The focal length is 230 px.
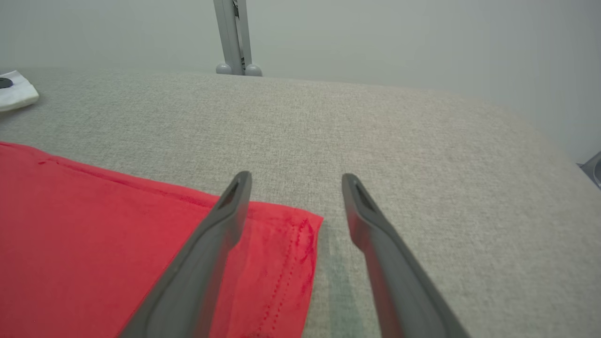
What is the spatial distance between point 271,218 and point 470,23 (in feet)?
1.79

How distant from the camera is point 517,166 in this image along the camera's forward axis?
0.18m

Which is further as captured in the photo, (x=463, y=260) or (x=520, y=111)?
(x=520, y=111)

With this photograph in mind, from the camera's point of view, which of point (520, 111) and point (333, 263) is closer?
point (333, 263)

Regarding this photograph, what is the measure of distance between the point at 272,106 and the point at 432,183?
0.496ft

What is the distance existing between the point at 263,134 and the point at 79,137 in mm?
142

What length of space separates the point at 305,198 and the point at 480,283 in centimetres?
10.5

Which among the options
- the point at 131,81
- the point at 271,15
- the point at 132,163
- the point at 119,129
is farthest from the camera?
the point at 271,15

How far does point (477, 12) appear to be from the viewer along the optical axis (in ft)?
1.35

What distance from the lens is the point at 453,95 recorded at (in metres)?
0.27

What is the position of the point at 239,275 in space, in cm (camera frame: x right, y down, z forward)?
(-2.9, 5.4, 11.1)

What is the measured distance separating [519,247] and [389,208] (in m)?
0.08

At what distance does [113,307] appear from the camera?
0.10 m

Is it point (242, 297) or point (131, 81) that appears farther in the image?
point (131, 81)

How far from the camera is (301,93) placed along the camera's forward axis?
24.8cm

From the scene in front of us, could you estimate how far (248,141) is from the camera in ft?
0.59

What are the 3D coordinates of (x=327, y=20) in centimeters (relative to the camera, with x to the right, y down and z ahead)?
(5.6, -29.3, 45.9)

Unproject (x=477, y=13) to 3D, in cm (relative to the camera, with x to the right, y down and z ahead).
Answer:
(33.4, -28.5, 41.2)

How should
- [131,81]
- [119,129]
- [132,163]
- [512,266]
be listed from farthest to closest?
1. [131,81]
2. [119,129]
3. [132,163]
4. [512,266]

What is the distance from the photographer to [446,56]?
0.48m

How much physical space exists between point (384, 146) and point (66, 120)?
268mm

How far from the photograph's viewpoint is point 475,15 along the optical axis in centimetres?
41.5

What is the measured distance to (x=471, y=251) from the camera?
12.9 centimetres
